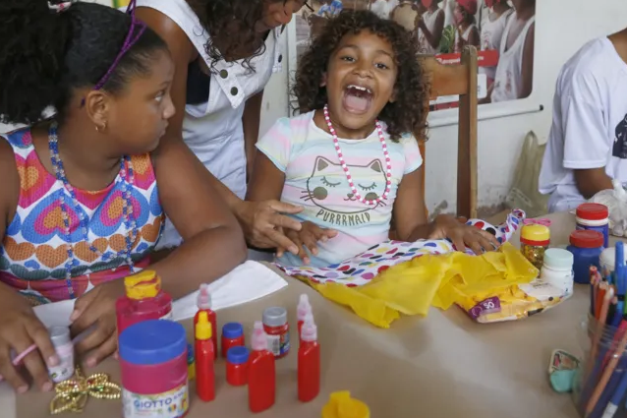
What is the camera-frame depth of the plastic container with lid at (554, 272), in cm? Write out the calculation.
Edge pixels: (562, 248), (562, 297)
True size parallel to the image plane ~ 8.9 cm
Size in the image = 297 - 248 = 49 px
Focal length ~ 650 px
Distance = focal length * true size / size in the image = 650 * 8.9 / 49 = 118.1 cm
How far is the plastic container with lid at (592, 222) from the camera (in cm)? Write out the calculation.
Edge pixels: (603, 204), (604, 247)
True size parallel to the image plane ~ 9.1 cm
Size in the image = sqrt((604 - 603)**2 + (247 - 204)**2) = 43 px
Distance = focal length * true size / size in the image = 650 * 9.1 / 43 = 137.6 cm
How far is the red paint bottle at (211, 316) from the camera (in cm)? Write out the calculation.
Edge pixels: (208, 287), (214, 351)
True size parallel to the image plane ~ 9.3 cm
Size in the image = sqrt((214 - 208)**2 + (351 - 287)**2) = 64 px
Distance = focal length * true size / size in the image = 650 * 9.3 / 64 = 94.5 cm
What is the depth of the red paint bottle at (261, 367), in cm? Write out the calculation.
Edge pixels: (261, 321), (261, 411)
True size parallel to the image plane ~ 11.9 cm
Size in the image = 411 - 321 = 90 px
Distance = focal length * true size / size in the image = 650 * 11.9 / 90 = 85.9 cm
